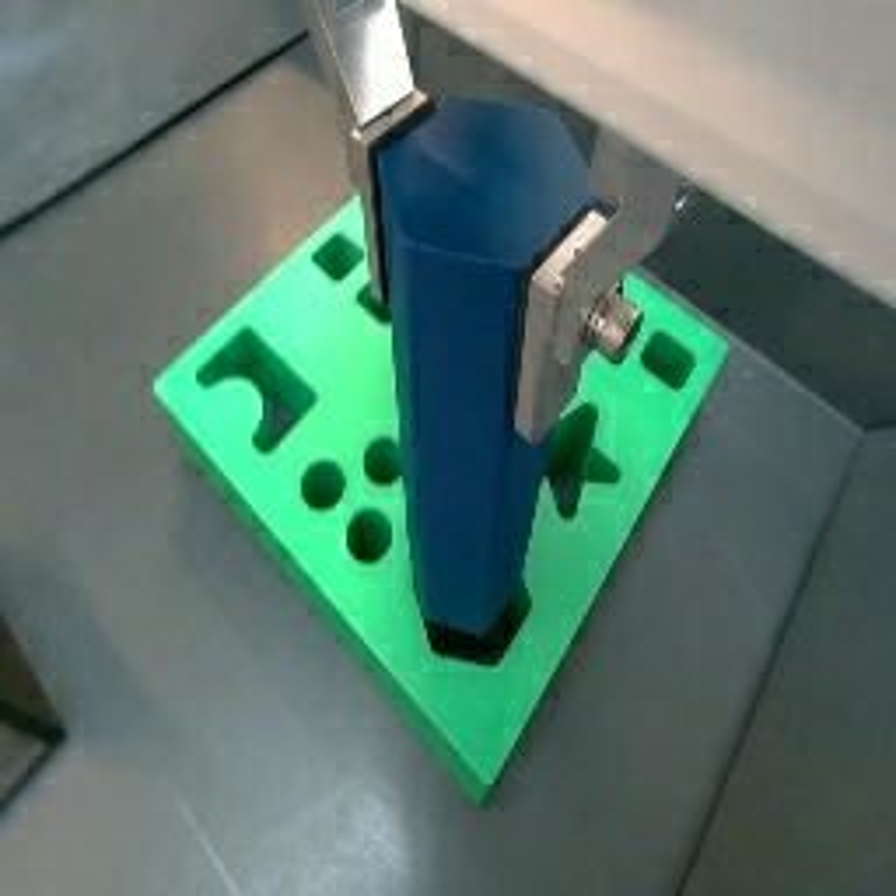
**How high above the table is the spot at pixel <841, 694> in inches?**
The spot at pixel <841, 694> is 1.6 inches above the table.

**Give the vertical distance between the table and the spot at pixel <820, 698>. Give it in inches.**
The spot at pixel <820, 698> is 1.4 inches above the table.

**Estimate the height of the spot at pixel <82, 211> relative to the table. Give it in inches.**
The spot at pixel <82, 211> is 0.0 inches above the table.

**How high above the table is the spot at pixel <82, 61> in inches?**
Relative to the table, the height of the spot at pixel <82, 61> is 1.7 inches.

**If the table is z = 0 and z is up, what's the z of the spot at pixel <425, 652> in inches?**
Measured up from the table, the spot at pixel <425, 652> is at 1.9 inches.

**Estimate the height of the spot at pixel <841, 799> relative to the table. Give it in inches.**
The spot at pixel <841, 799> is 2.2 inches above the table.

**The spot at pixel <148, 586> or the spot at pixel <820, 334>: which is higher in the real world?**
Of the spot at pixel <148, 586> and the spot at pixel <820, 334>, the spot at pixel <820, 334> is higher.

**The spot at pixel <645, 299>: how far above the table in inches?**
The spot at pixel <645, 299> is 1.9 inches above the table.

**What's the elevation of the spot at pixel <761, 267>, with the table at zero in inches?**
The spot at pixel <761, 267> is 1.7 inches above the table.

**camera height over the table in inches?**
The camera is 10.9 inches above the table.

